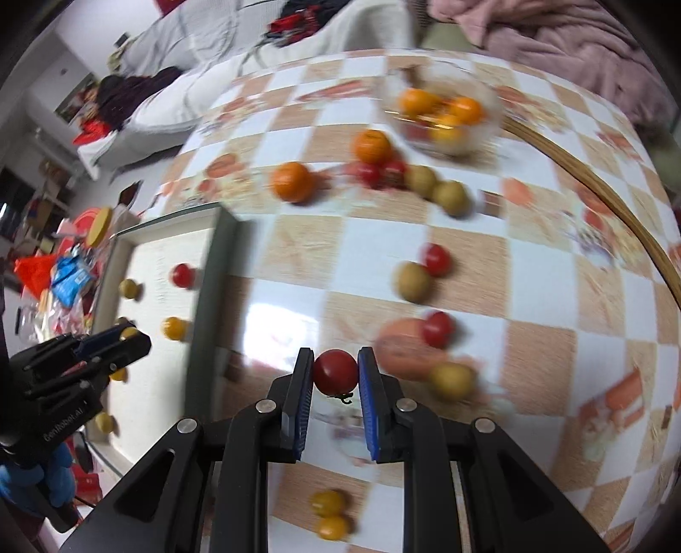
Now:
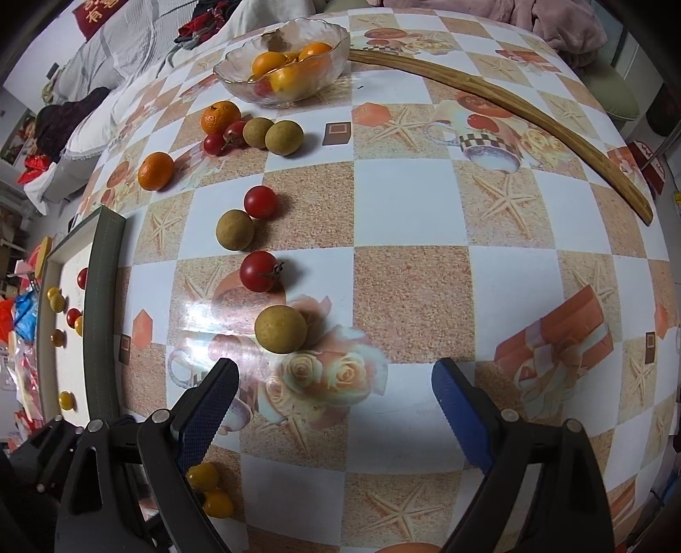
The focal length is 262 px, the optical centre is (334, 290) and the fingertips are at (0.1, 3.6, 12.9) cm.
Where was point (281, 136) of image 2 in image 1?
[454, 197]
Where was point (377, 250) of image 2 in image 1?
[521, 325]
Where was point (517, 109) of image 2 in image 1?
[615, 208]
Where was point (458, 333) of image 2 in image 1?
[559, 395]
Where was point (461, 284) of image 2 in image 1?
[567, 359]
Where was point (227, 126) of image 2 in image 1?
[386, 161]
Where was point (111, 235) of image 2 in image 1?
[223, 236]
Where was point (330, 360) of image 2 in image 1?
[476, 408]
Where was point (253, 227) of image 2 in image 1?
[429, 283]
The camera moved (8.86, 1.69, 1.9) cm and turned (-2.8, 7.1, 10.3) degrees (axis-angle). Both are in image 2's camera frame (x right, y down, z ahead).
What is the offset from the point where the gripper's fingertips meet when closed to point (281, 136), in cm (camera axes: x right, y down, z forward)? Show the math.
In image 1: (454, 197)
Lens distortion: too large to triangulate
Estimated depth ≈ 15.3 cm
Right of the camera ≈ -3.5 cm
Down from the camera ≈ -10.4 cm
From the fingertips = (right, down, depth) - fingertips = (-3.5, -10.4, 15.3) - (0.1, 3.6, 12.9) = (-3.6, -14.0, 2.4) cm
Between the fingers? no
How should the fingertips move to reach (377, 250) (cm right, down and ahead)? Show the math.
In image 1: (521, 325)
Lens distortion: too large to triangulate
Estimated depth ≈ 14.3 cm
Right of the camera = (x - centre x) * depth / focal length = (377 - 334) * 14.3 / 262 = 2.3 cm
Down from the camera = (y - centre y) * depth / focal length = (250 - 290) * 14.3 / 262 = -2.2 cm
From the fingertips = (right, down, depth) - fingertips = (2.3, -2.2, 14.3) - (0.1, 3.6, 12.9) = (2.2, -5.8, 1.4) cm
Between the fingers? no
